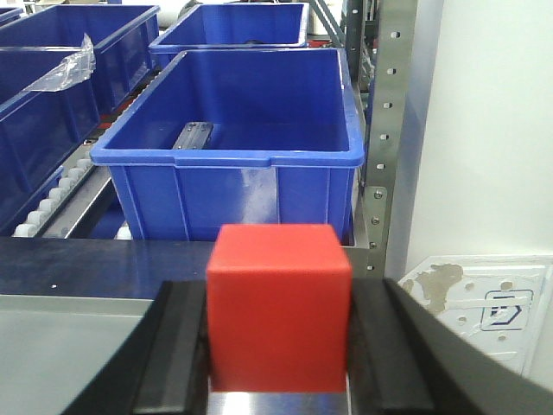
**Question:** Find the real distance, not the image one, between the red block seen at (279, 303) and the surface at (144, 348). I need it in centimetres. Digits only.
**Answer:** 2.9

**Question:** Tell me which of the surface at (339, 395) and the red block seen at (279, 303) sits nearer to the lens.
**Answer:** red block seen at (279, 303)

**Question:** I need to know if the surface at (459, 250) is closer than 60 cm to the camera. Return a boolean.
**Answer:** false

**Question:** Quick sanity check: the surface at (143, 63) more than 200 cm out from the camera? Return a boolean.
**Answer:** false

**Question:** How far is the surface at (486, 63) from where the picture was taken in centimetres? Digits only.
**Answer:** 66.0

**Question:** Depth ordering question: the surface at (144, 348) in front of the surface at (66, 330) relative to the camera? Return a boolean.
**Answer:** true

